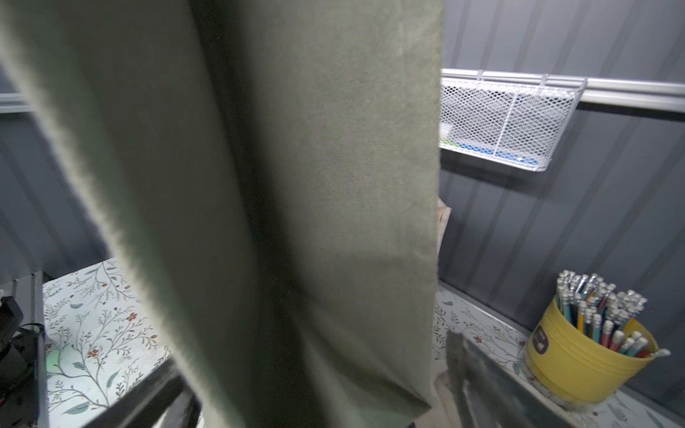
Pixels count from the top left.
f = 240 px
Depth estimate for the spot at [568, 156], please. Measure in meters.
It's roughly 0.416 m from the lens.
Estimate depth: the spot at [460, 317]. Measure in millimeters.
550 mm from the camera.
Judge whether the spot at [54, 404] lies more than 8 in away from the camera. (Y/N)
Y
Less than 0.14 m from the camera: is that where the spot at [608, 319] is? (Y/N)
N
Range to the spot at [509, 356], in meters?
Roughly 0.479 m from the viewpoint.
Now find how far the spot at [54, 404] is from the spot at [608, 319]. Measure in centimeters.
Straight line: 84.7 cm.
